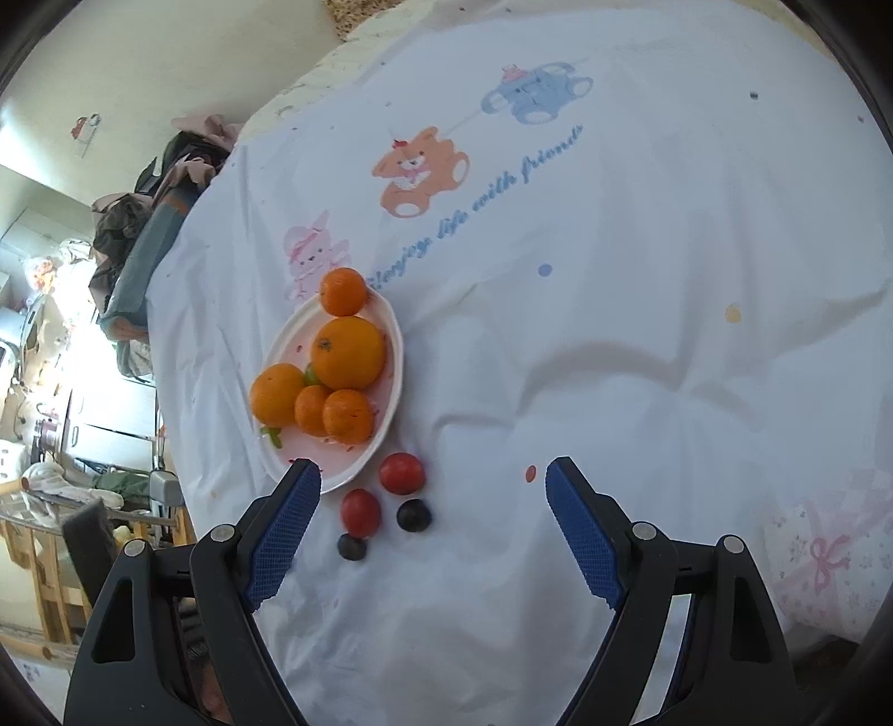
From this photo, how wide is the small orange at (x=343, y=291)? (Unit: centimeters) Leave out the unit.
4.2
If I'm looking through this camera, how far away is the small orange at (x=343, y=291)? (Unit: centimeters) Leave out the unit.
27.3
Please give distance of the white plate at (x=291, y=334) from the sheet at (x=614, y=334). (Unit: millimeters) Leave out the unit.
314
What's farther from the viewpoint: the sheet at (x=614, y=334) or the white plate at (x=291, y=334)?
white plate
